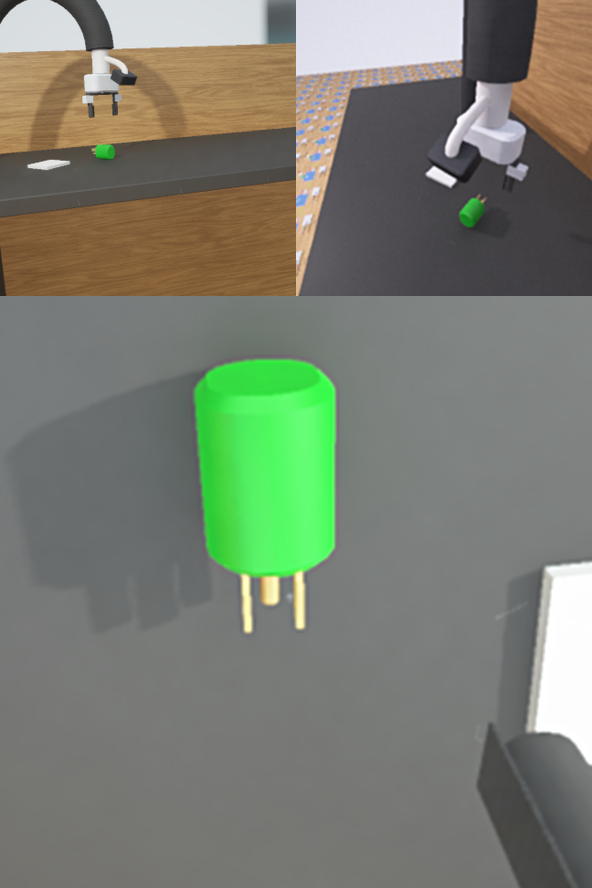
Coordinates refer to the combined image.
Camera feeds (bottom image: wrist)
In this picture, how far from the camera is the plug at column 267, row 471? [cm] Round it. 15cm.
From where this photo was taken, how far away is the surface at column 35, row 480? [cm] Round it. 19cm.
Tell me how far into the scene the surface at column 109, row 765 sits, measured from the camera. [cm] Round it. 23cm.
